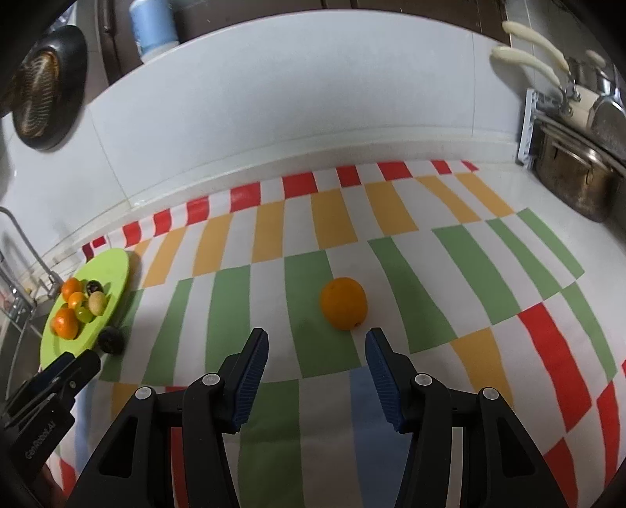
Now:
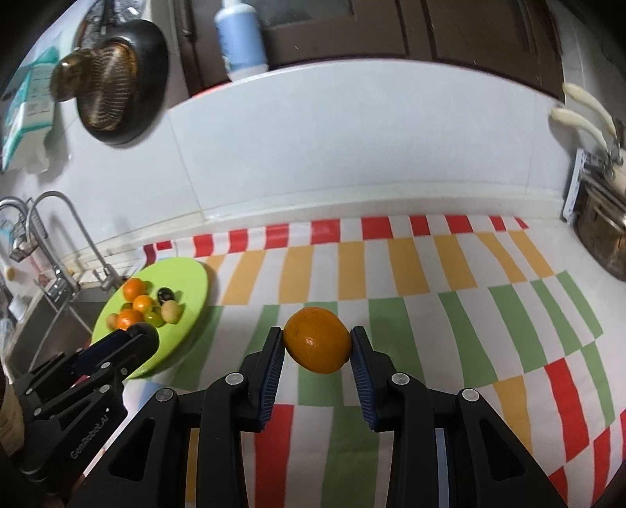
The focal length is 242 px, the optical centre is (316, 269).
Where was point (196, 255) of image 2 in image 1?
[127, 245]
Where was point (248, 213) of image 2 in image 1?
[169, 192]
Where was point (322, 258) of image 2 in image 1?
[240, 224]
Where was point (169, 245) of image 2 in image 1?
[103, 240]
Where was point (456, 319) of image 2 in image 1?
[393, 267]
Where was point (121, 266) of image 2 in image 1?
[67, 272]
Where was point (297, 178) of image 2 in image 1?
[212, 147]
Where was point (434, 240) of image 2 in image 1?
[365, 188]
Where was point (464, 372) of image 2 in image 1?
[407, 328]
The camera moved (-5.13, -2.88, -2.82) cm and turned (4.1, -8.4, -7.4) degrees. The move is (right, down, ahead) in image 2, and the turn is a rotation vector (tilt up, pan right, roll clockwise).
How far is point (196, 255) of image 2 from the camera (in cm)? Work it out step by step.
Same point in image 1: (127, 245)
Lens distortion: too large to triangulate
Estimated depth ≈ 38.0 cm
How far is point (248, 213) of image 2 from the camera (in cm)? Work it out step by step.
Same point in image 1: (169, 192)
Lens distortion: too large to triangulate
Estimated depth ≈ 36.6 cm
